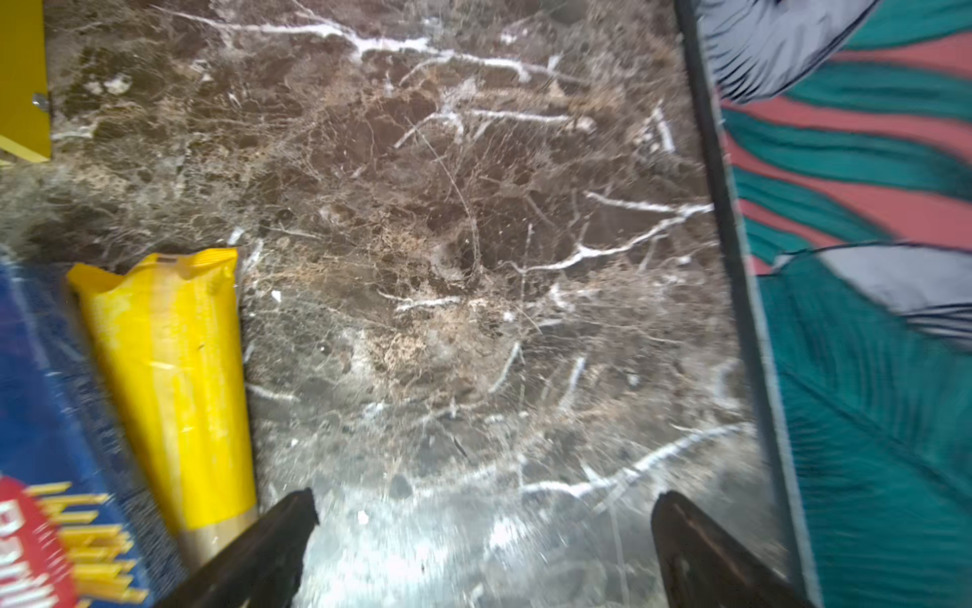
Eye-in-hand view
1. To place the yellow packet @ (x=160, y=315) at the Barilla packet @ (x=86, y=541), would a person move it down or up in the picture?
down
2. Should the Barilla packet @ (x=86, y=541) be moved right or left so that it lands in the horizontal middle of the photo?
right
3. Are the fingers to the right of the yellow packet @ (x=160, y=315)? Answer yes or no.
yes
